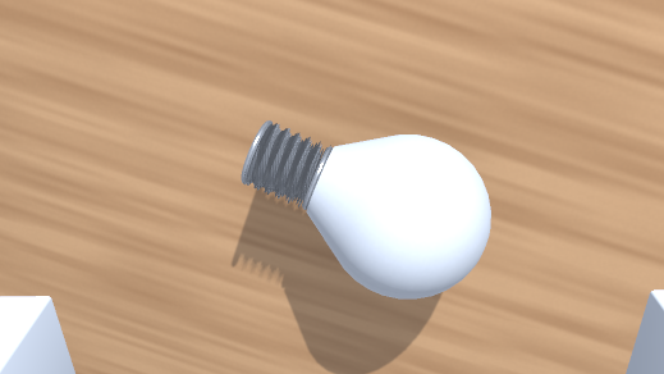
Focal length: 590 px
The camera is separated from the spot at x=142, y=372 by 162 millimeters.
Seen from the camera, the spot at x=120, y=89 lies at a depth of 134 millimeters.
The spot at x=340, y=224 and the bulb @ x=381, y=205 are 9 millimeters apart.
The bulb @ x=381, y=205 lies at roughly 101 millimeters from the camera.
